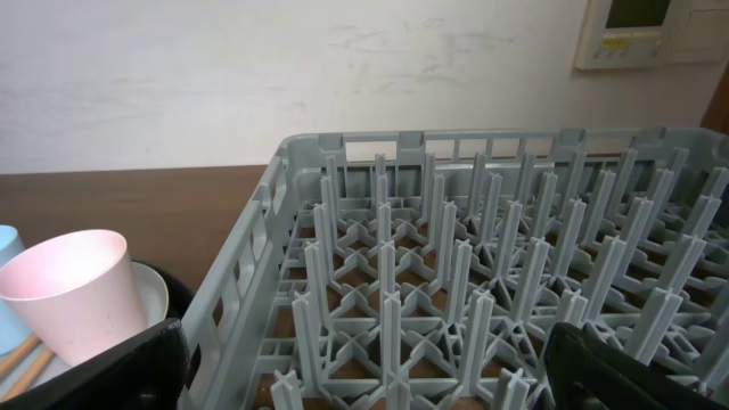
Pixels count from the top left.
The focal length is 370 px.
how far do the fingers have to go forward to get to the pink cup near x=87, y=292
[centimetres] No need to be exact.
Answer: Approximately 12 cm.
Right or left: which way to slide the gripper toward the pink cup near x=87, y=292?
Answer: The answer is left.
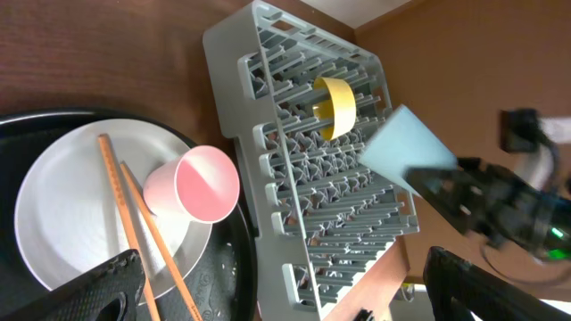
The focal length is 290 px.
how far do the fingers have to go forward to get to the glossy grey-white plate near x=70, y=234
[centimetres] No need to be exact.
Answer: Approximately 13 cm.
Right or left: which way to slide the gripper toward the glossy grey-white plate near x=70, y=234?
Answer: The answer is left.
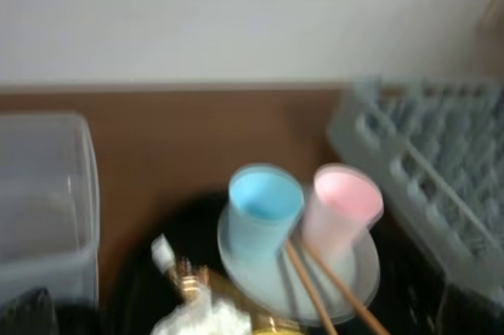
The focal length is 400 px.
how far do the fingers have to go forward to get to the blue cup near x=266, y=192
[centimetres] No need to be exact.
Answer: Approximately 31 cm.
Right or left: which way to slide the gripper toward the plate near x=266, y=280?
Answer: The answer is right.
